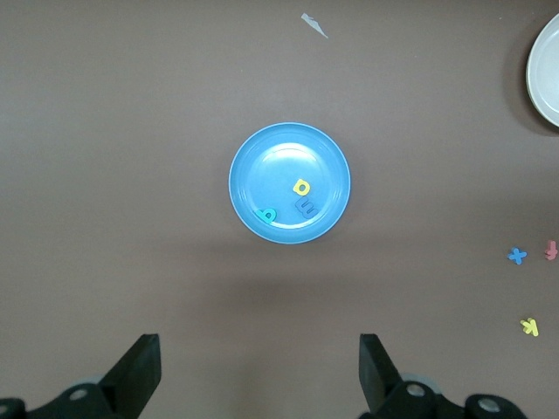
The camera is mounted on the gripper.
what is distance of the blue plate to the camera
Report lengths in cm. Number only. 56.2
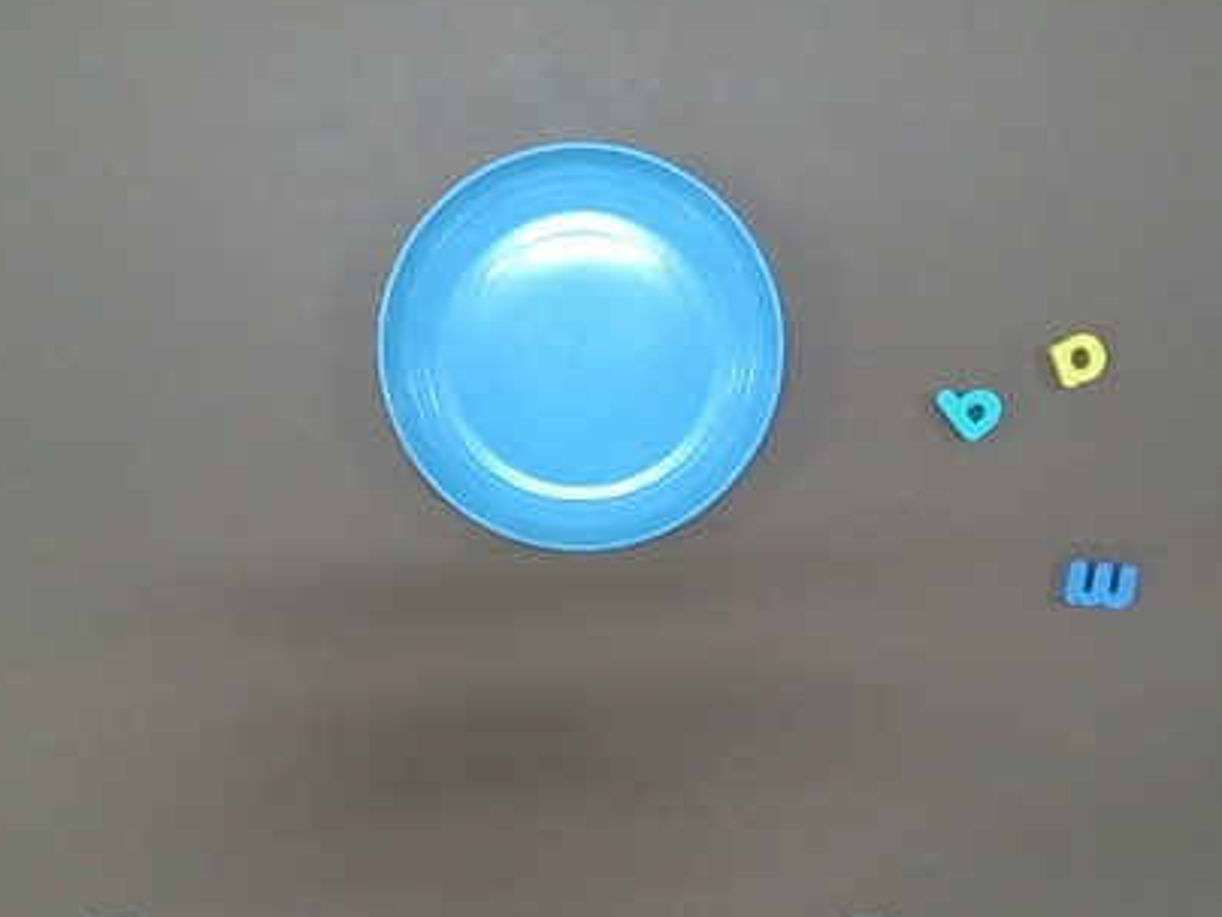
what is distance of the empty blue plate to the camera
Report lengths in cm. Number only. 58.9
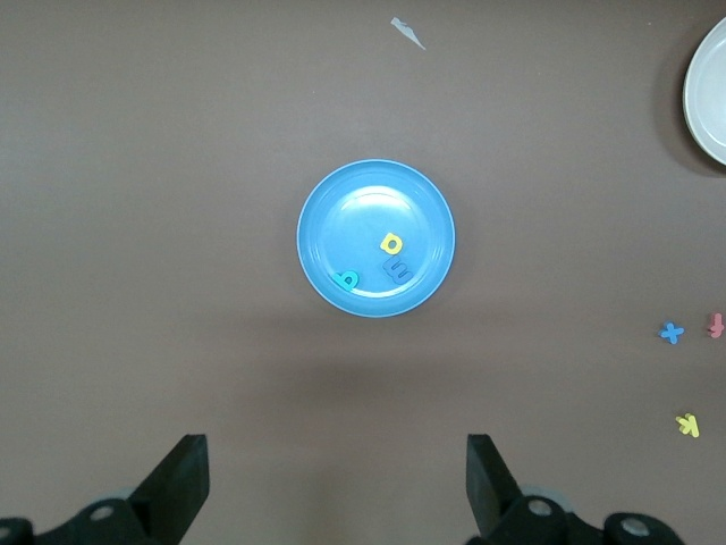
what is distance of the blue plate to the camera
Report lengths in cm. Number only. 56.4
